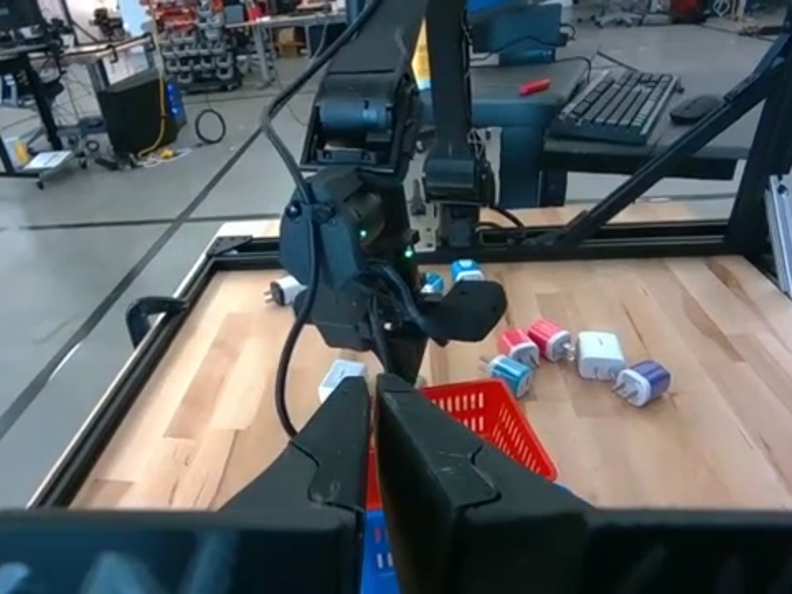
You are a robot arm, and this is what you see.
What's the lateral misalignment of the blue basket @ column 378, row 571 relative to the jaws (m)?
0.029 metres to the right
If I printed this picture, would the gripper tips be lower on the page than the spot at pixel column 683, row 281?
yes
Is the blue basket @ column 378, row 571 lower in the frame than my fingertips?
yes
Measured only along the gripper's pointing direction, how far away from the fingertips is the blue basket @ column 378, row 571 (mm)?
194 millimetres
